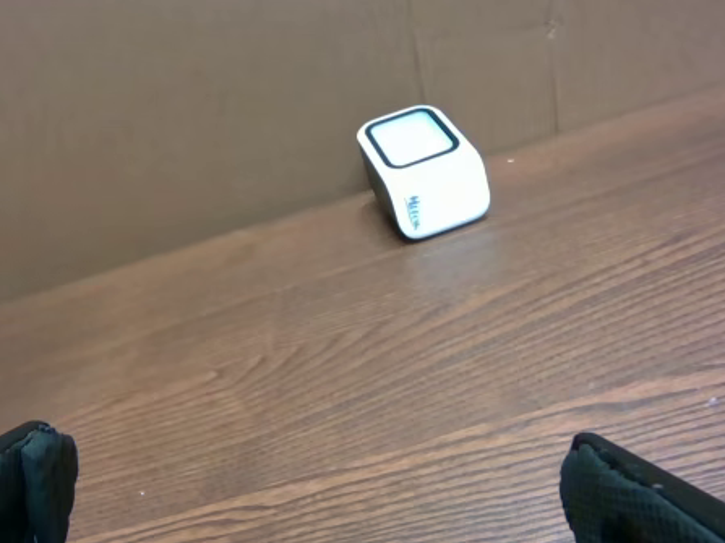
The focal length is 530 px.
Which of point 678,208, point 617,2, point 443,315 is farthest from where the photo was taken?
point 617,2

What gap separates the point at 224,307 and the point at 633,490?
16.96 inches

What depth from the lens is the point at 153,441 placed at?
0.351 m

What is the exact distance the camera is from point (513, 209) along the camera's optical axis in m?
0.505

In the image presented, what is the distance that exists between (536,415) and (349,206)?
0.353 meters

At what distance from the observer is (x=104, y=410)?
39.0cm

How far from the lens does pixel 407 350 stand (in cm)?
37.3

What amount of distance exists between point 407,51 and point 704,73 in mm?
346

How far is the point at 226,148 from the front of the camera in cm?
59.3

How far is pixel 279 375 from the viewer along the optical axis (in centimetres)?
38.1

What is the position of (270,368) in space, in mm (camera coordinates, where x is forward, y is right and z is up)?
(390, -70, -73)

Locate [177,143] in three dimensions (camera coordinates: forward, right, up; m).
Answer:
(0.582, -0.211, 0.146)

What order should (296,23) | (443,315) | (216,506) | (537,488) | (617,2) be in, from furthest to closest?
(617,2), (296,23), (443,315), (216,506), (537,488)

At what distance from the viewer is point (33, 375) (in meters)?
0.456

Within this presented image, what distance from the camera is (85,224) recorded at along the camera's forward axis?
0.617 metres

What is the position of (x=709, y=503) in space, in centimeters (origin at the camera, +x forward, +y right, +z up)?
(7.3, 4.5, -3.0)

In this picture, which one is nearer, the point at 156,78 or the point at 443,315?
the point at 443,315

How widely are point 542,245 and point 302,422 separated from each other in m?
0.244

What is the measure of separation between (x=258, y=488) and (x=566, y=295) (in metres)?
0.245

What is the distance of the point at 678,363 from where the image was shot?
12.37 inches

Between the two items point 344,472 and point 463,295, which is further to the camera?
point 463,295

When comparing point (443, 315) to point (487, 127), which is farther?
point (487, 127)
